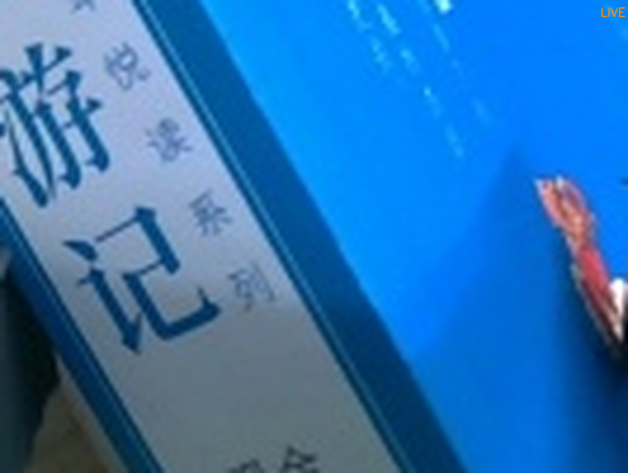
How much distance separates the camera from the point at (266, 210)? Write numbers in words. Three inches.
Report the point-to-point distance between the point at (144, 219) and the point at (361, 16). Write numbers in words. One inch.
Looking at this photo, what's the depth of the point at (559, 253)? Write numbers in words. Four inches.
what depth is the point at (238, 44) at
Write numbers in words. Three inches.
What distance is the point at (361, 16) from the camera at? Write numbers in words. Three inches.
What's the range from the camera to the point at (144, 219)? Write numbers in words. Three inches.
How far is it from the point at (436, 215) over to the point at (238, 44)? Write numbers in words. One inch.
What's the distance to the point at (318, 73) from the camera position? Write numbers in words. Three inches.
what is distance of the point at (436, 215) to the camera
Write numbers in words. Three inches.
